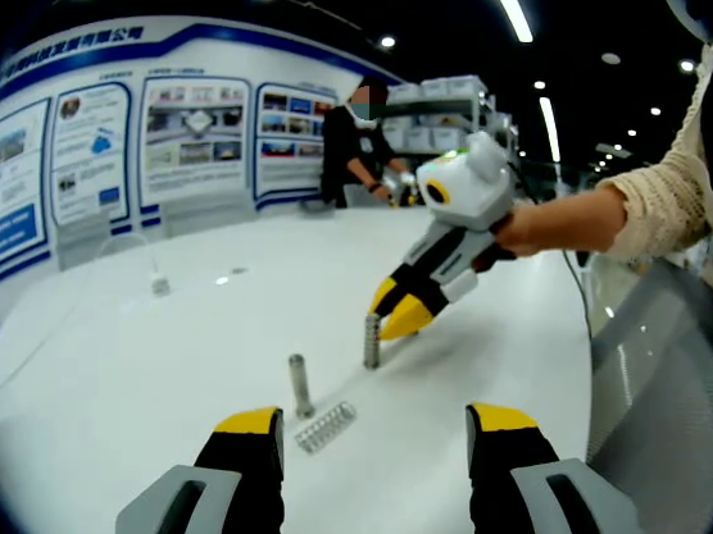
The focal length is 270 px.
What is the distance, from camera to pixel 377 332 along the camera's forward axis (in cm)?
24.4

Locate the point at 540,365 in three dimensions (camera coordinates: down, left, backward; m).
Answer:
(0.108, -0.204, -0.238)

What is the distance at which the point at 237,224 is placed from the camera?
3.514ft

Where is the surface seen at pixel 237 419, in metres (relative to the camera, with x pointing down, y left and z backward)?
(0.056, 0.045, -0.084)

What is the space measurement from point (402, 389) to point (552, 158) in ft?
20.008

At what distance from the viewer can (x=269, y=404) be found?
0.204 m

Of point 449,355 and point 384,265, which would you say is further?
point 384,265

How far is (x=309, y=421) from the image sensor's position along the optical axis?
0.619 ft

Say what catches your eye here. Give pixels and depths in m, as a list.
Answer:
- bare pin [299, 383]: 0.182 m

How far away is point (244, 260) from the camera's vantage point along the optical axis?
581 mm

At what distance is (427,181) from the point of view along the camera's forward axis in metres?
0.224

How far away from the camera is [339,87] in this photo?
2478 millimetres

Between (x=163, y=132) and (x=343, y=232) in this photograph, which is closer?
(x=343, y=232)

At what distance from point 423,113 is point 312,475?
3.264 meters

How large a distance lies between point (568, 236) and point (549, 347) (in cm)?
14.9

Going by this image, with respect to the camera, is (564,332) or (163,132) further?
(163,132)

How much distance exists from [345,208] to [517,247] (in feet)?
4.490

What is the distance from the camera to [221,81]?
1.619 m
